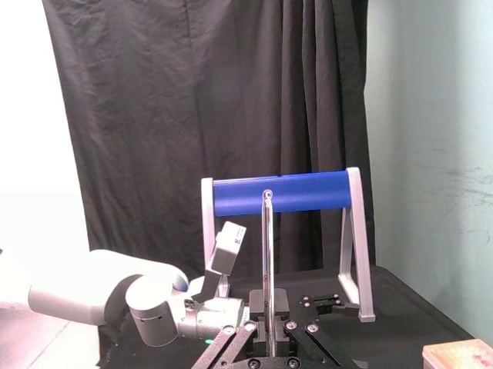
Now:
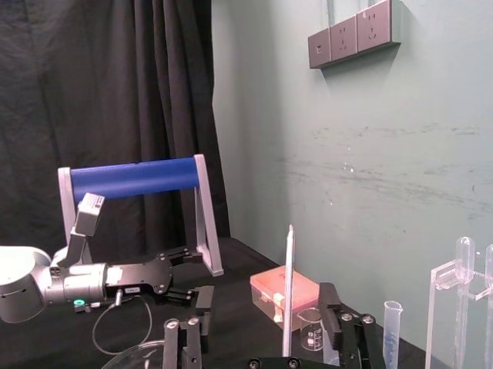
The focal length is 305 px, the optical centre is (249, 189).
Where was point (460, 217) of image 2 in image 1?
out of view
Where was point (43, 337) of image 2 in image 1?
[178, 353]
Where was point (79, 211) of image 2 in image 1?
[217, 246]
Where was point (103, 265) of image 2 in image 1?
[239, 302]
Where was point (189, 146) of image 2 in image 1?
[335, 151]
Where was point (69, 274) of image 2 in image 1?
[203, 308]
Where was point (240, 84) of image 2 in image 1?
[399, 78]
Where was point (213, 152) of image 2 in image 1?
[363, 161]
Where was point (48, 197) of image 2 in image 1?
[195, 197]
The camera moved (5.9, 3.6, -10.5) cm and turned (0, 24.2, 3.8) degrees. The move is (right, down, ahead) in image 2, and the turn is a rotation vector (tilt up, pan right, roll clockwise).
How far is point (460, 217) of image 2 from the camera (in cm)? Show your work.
Same point in image 1: out of view, so can't triangulate
Estimated depth ~ 60.4 cm
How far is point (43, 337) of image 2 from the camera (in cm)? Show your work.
Same point in image 1: (178, 353)
Lens distortion: small
Without the rotation = (178, 353) rotated by (0, -24.2, -3.8) degrees = (32, 398)
Shift in y = 398 - 337 = 61 px
Pixels from centre = 398 - 189 = 209 px
Depth = (focal length * move down - pixels from centre * move ahead) / shift = (305 * 3.6 - 209 * (-10.5)) / 61 = (1098 - (-2194.5)) / 61 = 3292.5 / 61 = 54.0 cm
